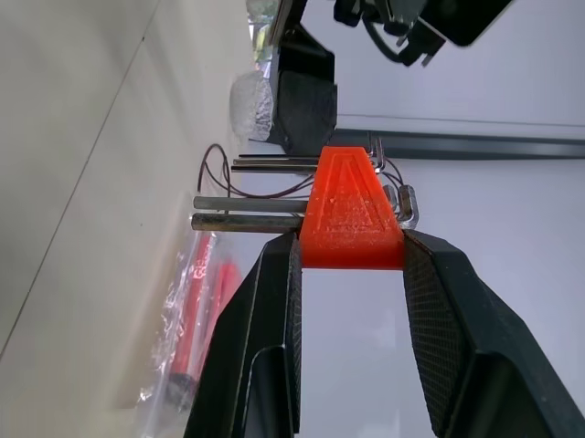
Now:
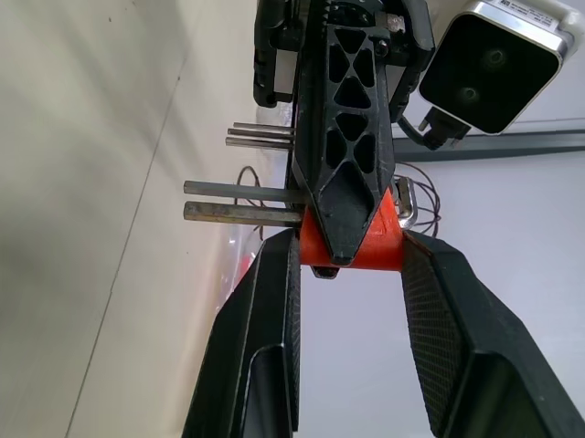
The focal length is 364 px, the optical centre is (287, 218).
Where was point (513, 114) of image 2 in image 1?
moved
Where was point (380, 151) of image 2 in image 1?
moved
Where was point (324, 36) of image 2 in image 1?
moved
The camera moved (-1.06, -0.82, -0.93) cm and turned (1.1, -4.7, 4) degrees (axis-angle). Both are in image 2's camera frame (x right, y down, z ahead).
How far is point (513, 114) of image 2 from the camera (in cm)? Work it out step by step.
Same point in image 1: it moved, so can't triangulate
Depth by eye ≈ 14.2 cm
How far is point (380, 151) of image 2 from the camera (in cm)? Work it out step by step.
Same point in image 1: it moved, so can't triangulate
Depth by eye ≈ 9.9 cm
